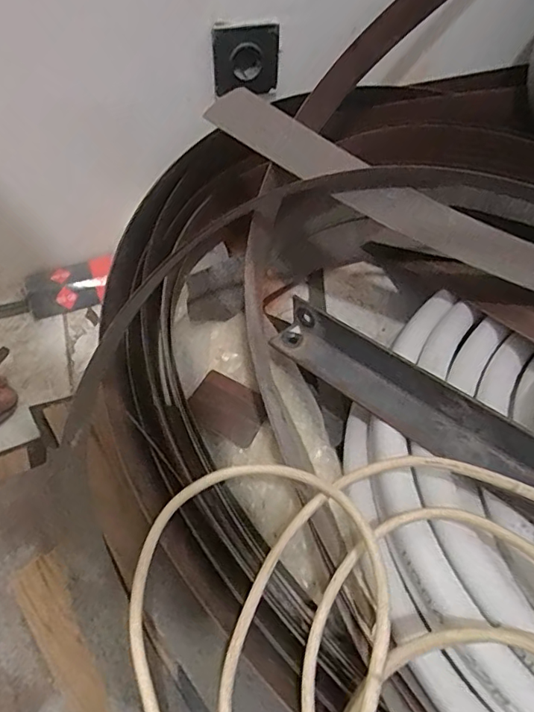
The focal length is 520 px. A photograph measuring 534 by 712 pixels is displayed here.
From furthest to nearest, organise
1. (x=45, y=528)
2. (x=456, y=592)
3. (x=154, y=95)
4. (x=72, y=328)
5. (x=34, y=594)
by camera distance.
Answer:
(x=72, y=328)
(x=154, y=95)
(x=45, y=528)
(x=34, y=594)
(x=456, y=592)

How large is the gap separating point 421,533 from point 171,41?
0.644 metres

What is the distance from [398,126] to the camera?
29.15 inches

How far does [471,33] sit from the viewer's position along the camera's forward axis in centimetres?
87.1

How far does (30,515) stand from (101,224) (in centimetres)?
44.6

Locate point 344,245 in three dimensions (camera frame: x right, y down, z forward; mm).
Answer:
(134, -190, 889)

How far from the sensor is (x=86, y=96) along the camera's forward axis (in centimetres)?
68.6

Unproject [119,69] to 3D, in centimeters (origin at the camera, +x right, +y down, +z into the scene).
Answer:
(-19.2, -37.3, 67.5)

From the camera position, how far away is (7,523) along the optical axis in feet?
1.796

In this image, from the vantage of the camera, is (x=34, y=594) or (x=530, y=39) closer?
(x=34, y=594)

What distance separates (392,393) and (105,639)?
1.202ft

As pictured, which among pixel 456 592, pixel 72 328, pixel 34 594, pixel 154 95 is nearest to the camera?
pixel 456 592

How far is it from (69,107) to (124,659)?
0.659 meters

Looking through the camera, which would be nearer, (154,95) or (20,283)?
(154,95)

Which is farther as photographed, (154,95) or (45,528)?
(154,95)

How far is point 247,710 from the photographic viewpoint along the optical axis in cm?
45.3

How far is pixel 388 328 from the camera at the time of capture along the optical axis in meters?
0.826

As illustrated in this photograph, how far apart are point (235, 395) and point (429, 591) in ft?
0.983

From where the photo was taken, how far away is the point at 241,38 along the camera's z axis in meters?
0.661

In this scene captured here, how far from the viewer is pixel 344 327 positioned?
59.6 cm

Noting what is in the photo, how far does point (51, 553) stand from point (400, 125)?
2.297 feet

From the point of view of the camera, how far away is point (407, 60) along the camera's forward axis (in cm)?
68.0

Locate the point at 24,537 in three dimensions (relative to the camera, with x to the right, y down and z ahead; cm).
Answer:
(-25.2, 18.9, 54.0)
